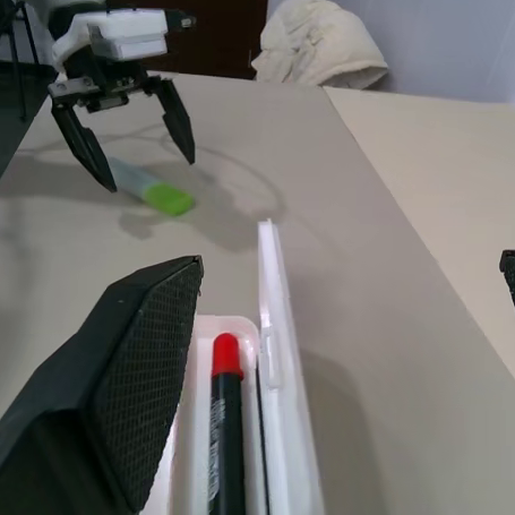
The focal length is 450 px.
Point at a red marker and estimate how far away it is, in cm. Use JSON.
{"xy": [226, 481], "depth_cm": 22.1}
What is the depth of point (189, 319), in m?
0.095
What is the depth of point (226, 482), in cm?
22.0
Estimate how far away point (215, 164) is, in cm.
47.5
